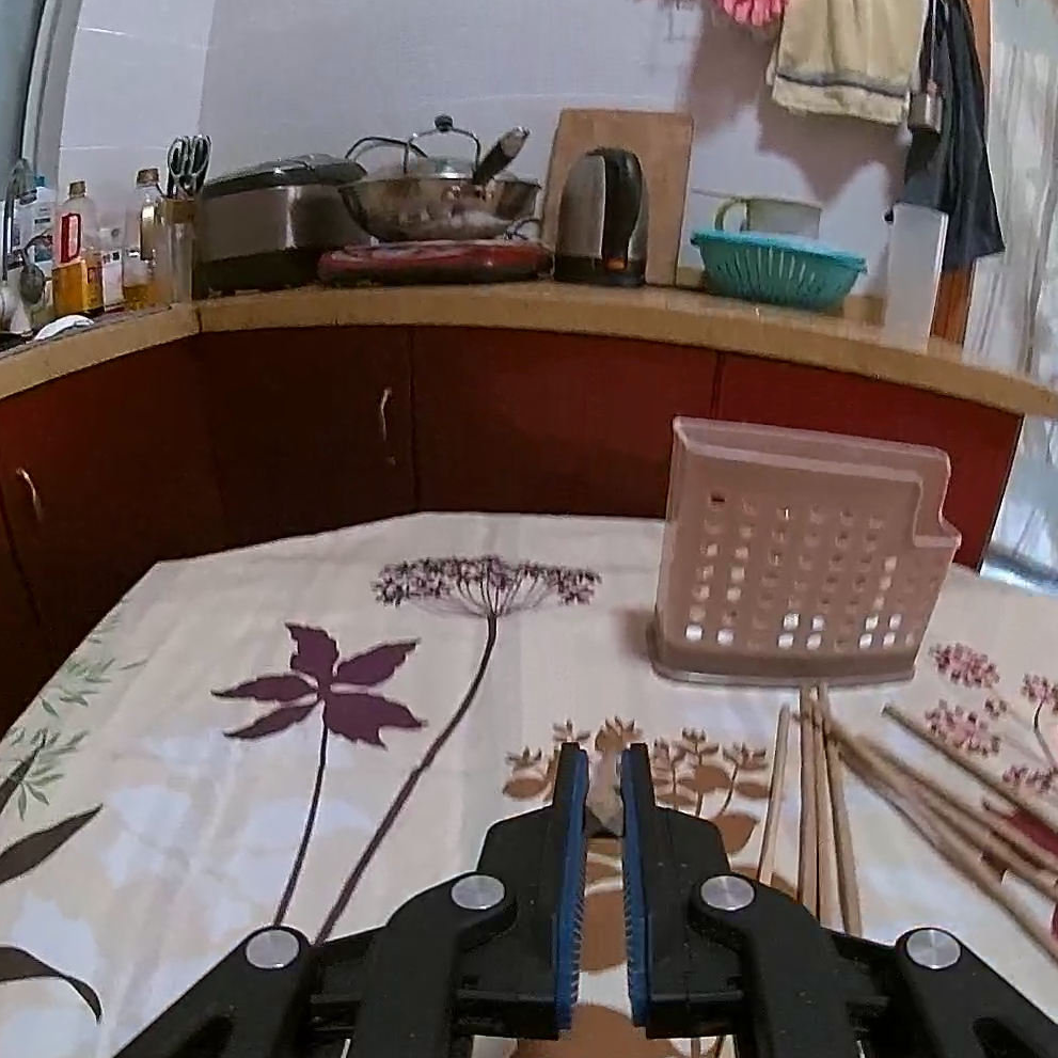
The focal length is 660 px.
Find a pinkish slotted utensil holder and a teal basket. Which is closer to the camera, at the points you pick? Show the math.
Pinkish slotted utensil holder: pixel (809, 552), depth ≈ 35.2 cm
Teal basket: pixel (762, 267), depth ≈ 86.7 cm
Compare the depths: 35.2 < 86.7
Answer: pinkish slotted utensil holder
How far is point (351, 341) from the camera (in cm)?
72.4
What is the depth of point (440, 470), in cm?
78.9
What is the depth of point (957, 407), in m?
0.636
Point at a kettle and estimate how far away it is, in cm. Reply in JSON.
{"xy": [602, 215], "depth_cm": 84.5}
